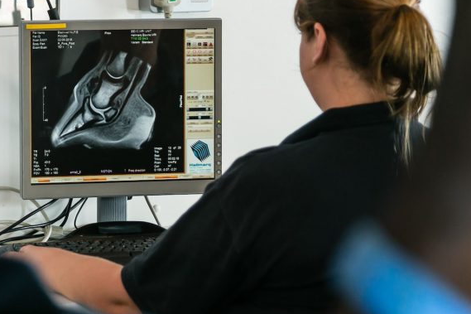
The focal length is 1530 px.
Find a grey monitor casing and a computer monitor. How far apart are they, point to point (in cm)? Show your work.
Grey monitor casing: pixel (115, 184), depth ≈ 301.8 cm
Computer monitor: pixel (120, 108), depth ≈ 299.2 cm
Difference across the image ≈ 14.9 cm
Depth difference = 301.8 − 299.2 = 2.6 cm
Total distance = √(difference across the image² + depth difference²) = √(14.9² + 2.6²) = 15.1 cm
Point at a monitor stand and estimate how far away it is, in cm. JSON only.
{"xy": [116, 219], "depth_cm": 307.7}
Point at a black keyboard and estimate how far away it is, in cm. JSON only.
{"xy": [111, 239], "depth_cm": 290.3}
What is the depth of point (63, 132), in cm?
297.1
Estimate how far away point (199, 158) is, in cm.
307.6
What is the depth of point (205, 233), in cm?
233.1
